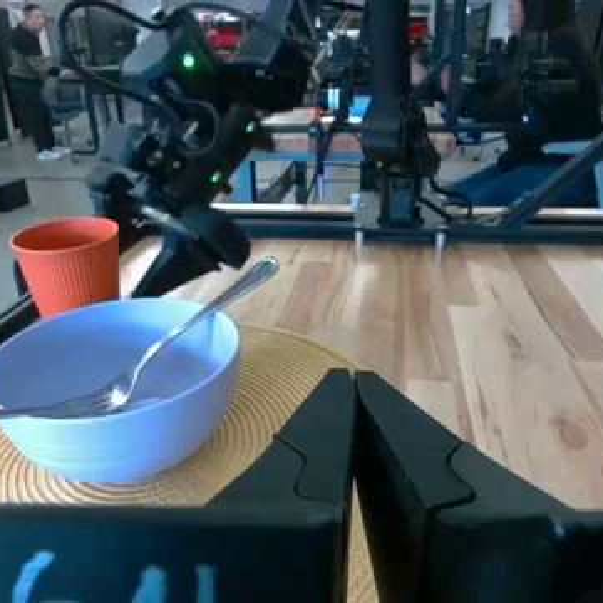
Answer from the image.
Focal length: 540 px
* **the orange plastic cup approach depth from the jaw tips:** 33.0cm
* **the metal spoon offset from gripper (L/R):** 5.9cm to the left
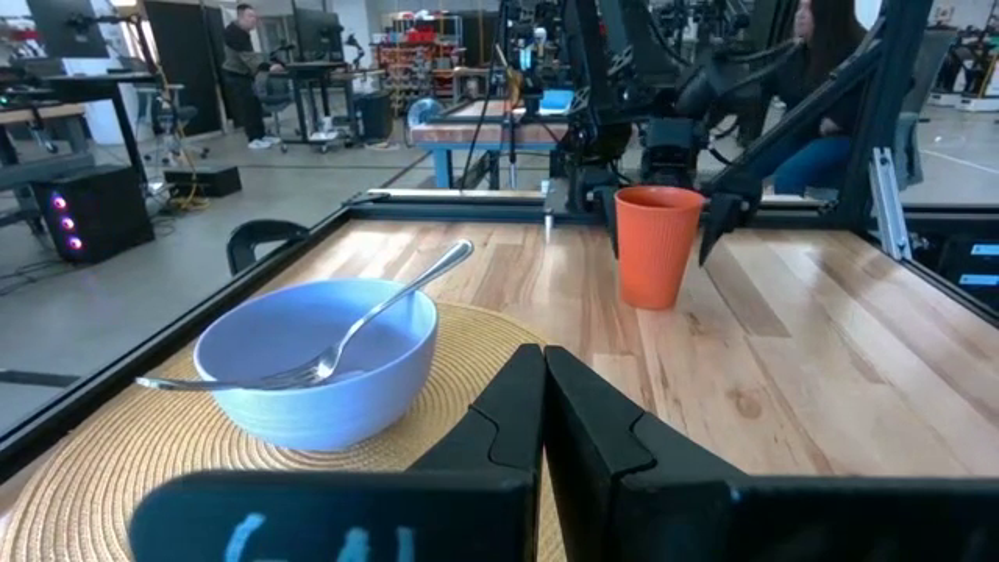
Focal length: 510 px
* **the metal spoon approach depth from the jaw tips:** 23.9cm
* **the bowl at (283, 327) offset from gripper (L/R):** 18.4cm to the left
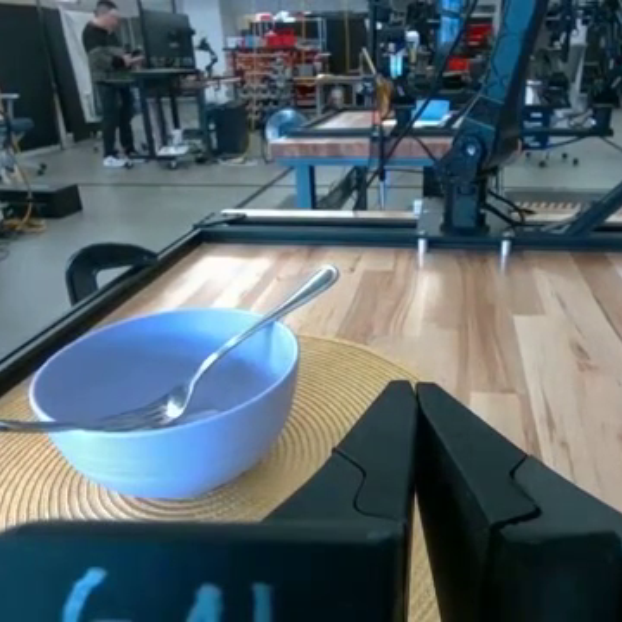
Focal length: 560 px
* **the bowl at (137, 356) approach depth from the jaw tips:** 27.0cm
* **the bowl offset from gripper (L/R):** 17.9cm to the left
